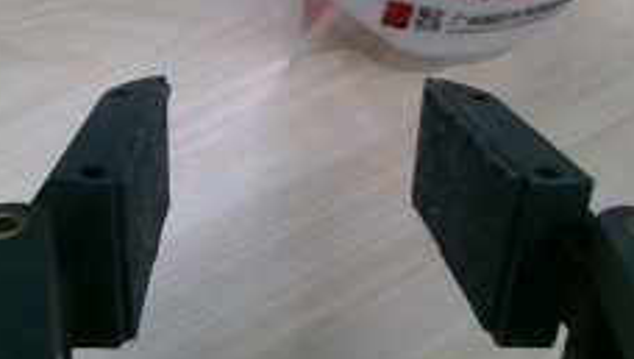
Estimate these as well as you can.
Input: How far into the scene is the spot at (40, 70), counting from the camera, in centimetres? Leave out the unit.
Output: 17.9
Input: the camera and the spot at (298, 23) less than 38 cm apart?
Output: Yes
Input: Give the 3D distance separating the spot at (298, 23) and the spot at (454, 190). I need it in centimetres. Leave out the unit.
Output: 12.3
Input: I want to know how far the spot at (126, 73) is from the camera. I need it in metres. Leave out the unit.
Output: 0.183
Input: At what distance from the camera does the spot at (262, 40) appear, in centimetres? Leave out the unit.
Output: 20.0
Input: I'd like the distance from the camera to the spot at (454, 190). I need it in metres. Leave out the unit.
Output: 0.101
